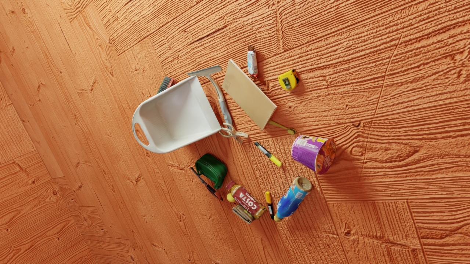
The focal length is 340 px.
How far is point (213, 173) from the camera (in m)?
1.319
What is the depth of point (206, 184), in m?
1.347
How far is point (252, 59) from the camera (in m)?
1.040
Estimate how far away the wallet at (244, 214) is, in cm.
129.7
